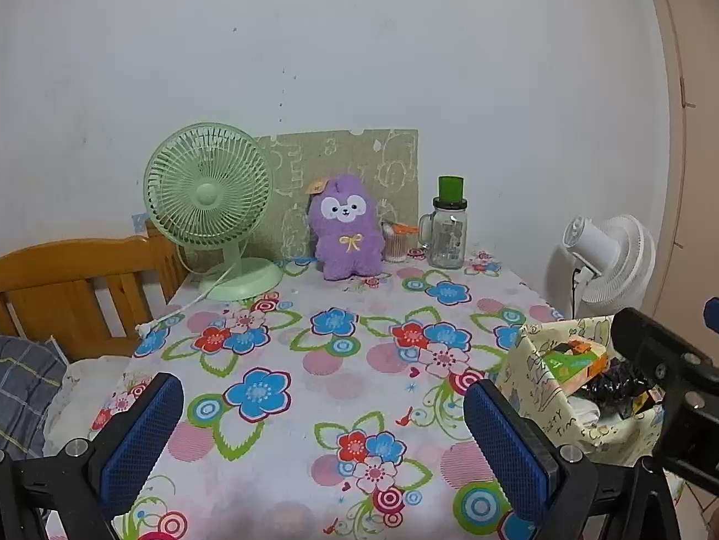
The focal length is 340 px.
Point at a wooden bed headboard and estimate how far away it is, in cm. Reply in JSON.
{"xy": [47, 283], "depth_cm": 72.1}
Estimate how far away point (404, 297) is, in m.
0.583
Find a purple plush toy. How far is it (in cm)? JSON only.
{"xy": [343, 223], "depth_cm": 65.3}
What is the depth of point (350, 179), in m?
0.707
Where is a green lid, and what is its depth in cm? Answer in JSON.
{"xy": [450, 183], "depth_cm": 61.3}
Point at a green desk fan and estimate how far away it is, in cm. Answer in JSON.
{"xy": [208, 176], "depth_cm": 49.0}
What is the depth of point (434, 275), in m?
0.649
